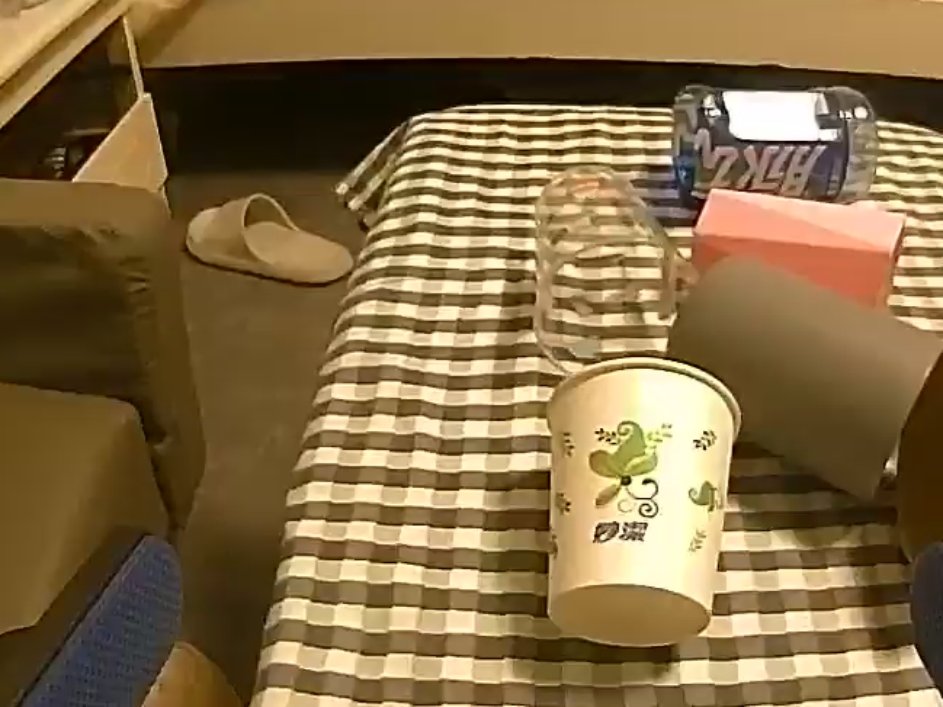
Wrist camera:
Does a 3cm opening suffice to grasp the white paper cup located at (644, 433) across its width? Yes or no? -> no
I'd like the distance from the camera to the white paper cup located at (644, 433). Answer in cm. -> 29.2
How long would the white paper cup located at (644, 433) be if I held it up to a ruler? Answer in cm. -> 9.8
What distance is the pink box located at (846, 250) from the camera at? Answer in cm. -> 38.9
